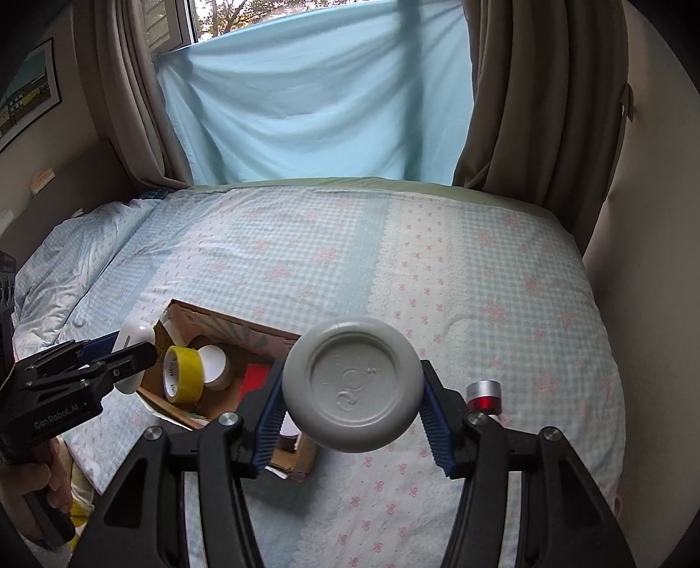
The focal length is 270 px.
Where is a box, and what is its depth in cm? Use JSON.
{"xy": [302, 458], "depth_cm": 26.8}
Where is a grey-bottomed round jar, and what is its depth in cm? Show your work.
Pixel: (354, 386)
Opposite edges: (281, 385), (424, 385)
Size in the image = 424 - 281 = 143 px
Physical size ≈ 5.1 cm
Distance = focal length · physical size / size in the image = 270 · 5.1 / 143 = 9.6 cm
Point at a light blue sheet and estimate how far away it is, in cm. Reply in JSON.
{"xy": [315, 96], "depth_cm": 73.9}
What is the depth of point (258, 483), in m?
0.298
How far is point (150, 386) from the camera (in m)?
0.348
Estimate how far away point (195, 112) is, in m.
0.834
